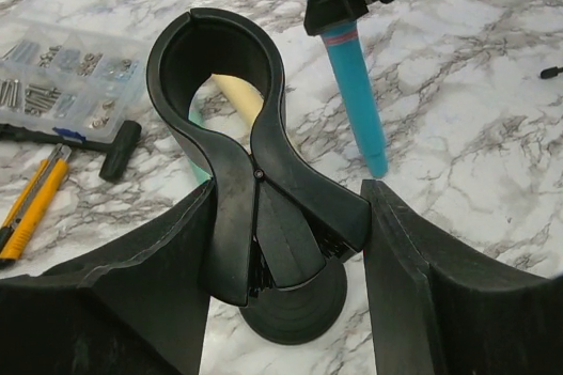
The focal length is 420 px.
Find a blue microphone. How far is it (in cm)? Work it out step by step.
Pixel: (353, 86)
Edge pixels: (345, 104), (373, 97)
Apparent size = √((373 - 345)² + (104 - 97)²) = 29 px
Real size ≈ 3.0 cm
Depth = focal length · real size / apparent size = 420 · 3.0 / 29 = 43.4 cm
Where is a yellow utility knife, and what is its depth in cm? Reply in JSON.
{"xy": [24, 208], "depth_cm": 42.6}
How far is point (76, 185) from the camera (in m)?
0.46
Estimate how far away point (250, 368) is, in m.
0.38
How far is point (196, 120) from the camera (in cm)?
51.0
